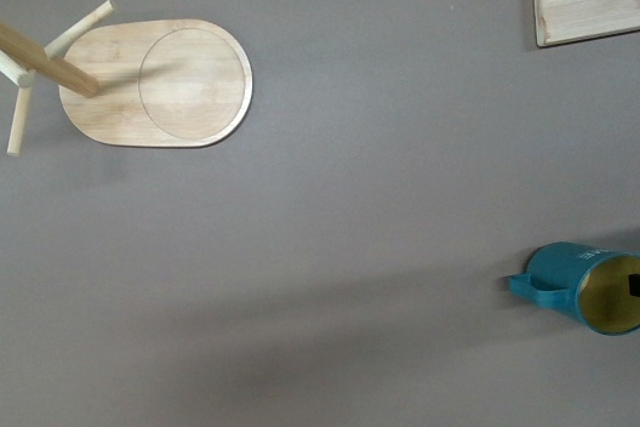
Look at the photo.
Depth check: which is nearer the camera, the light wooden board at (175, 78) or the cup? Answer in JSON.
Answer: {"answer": "cup"}
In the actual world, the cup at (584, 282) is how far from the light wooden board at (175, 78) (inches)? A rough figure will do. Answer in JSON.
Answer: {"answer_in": 19}
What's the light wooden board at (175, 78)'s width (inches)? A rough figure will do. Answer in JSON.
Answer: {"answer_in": 7}
